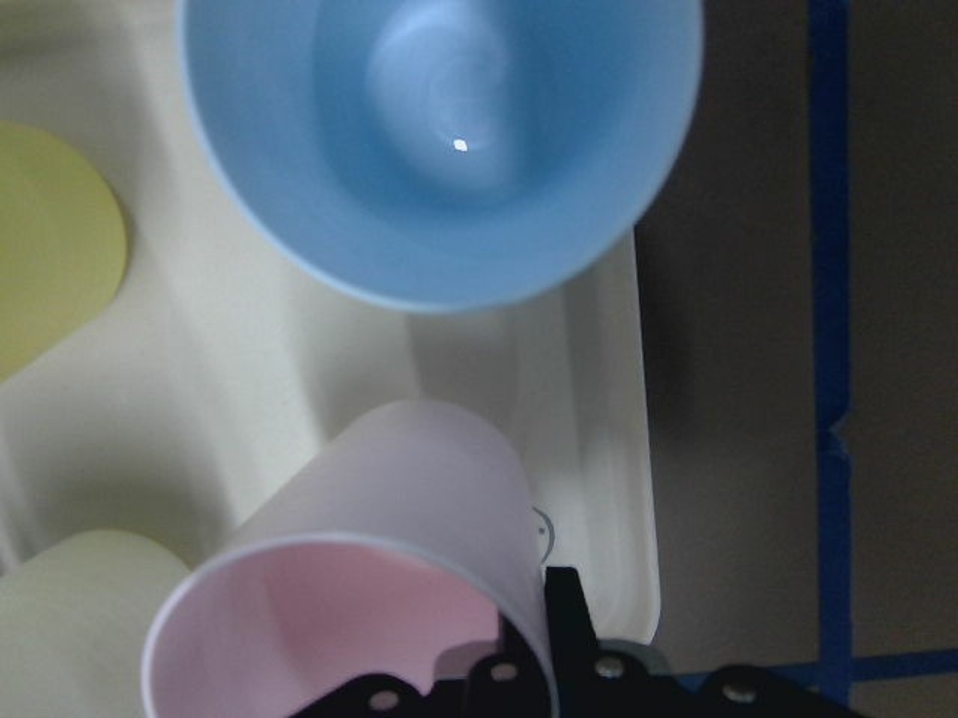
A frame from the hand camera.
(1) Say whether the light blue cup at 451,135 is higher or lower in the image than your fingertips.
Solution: higher
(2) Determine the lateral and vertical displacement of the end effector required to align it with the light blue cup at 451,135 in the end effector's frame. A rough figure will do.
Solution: left by 21 mm, then up by 114 mm
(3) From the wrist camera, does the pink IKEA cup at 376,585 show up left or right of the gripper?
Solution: left
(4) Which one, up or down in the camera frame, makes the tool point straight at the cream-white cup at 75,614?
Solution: down
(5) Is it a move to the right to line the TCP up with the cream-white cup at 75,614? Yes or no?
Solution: no
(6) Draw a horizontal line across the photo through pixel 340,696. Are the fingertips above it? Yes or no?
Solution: yes
